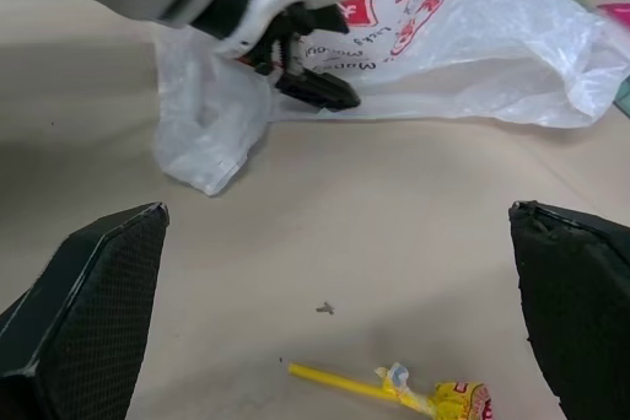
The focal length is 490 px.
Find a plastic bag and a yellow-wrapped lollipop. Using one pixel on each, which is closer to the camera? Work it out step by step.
Plastic bag: pixel (457, 36), depth ~ 35.4 cm
Yellow-wrapped lollipop: pixel (459, 407), depth ~ 18.4 cm
Compare the depths: 18.4 < 35.4
Answer: yellow-wrapped lollipop
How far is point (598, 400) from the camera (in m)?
0.069
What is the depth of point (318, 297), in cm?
23.2
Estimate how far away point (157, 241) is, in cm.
9.5
